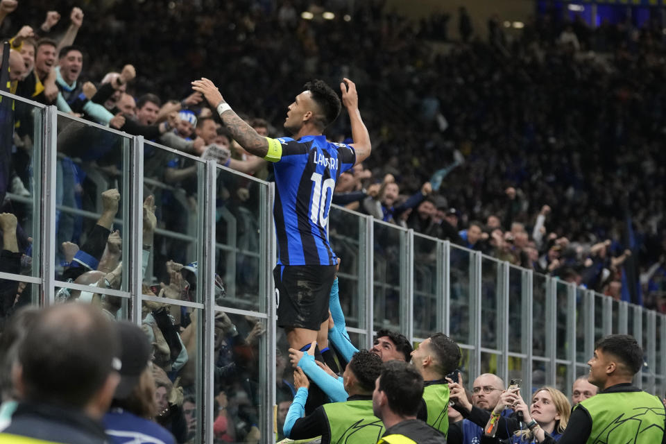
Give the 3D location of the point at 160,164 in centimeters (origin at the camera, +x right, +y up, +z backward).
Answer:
(-99, 33, -1244)

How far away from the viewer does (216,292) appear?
13.5 meters

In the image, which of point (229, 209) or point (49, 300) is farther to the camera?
point (229, 209)

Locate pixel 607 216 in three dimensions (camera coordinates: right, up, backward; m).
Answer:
(6.73, 0.14, -53.12)

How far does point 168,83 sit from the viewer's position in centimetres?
4231

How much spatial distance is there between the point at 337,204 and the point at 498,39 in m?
44.0

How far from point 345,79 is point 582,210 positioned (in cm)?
3832

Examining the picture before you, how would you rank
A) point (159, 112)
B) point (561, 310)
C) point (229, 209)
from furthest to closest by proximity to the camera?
point (561, 310) → point (159, 112) → point (229, 209)

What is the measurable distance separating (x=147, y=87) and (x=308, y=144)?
26.0 m

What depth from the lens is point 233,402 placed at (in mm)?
13633

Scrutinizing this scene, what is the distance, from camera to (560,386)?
27.4m

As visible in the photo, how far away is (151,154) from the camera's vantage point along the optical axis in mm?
12234

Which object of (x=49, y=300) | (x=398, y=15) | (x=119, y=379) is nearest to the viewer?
(x=119, y=379)

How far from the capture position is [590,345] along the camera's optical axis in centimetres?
3019

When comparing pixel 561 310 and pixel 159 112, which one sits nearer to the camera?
pixel 159 112

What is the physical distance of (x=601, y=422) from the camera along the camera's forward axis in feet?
34.0

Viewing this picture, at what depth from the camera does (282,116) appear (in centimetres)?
4616

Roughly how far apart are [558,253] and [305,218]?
20.9 metres

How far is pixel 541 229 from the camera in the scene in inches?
1293

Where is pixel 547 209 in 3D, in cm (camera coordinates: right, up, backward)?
(316, 18, -3198)

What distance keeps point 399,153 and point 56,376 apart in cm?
4460

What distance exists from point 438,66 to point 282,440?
1790 inches

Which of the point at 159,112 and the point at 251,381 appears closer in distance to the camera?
the point at 251,381
